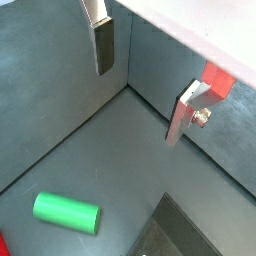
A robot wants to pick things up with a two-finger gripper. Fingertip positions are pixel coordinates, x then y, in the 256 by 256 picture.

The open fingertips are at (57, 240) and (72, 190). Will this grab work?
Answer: Yes

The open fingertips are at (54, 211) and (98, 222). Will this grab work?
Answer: No

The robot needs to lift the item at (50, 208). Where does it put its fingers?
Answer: [[62, 238], [75, 193]]

